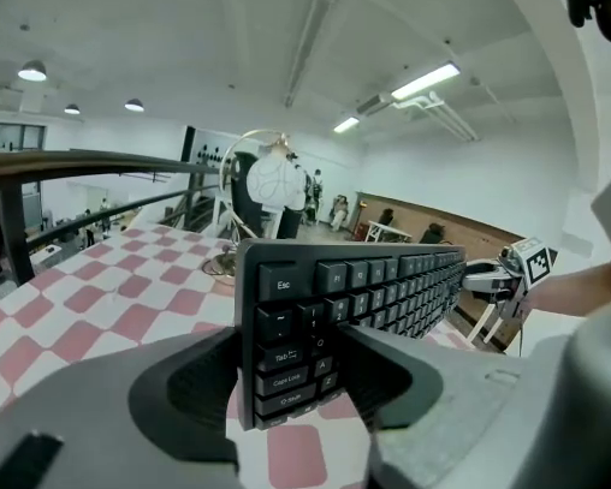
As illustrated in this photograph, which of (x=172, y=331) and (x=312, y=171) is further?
(x=312, y=171)

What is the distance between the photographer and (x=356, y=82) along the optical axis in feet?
9.629

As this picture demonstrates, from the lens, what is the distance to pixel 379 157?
5.130 m

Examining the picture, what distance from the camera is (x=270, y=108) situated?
4.914 m

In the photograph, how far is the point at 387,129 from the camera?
429.0 centimetres

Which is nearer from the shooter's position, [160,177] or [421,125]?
[421,125]

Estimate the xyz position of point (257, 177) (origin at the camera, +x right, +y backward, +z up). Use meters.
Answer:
(-0.111, -0.405, 0.159)

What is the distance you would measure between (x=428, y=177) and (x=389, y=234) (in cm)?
158.4

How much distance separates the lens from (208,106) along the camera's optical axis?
447.0cm

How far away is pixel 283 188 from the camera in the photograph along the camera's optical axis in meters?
0.417

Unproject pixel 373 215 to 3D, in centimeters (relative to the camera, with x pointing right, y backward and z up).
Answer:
(198.0, -514.9, 82.6)

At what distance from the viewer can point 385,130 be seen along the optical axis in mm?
4425

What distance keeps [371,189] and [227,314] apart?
5801 millimetres

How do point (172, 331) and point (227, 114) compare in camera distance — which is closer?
point (172, 331)

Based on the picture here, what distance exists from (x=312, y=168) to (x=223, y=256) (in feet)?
19.501

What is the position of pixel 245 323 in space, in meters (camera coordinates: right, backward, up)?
(-0.031, -0.091, -0.043)

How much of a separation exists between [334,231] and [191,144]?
6.622m

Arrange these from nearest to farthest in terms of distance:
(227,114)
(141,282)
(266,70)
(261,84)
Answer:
(141,282), (266,70), (261,84), (227,114)

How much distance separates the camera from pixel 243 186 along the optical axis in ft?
3.902

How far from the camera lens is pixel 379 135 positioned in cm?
487.5

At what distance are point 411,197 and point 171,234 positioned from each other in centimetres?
452.4

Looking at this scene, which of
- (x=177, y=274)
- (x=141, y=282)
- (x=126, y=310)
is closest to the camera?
(x=126, y=310)

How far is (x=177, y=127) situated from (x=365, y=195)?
6.911m
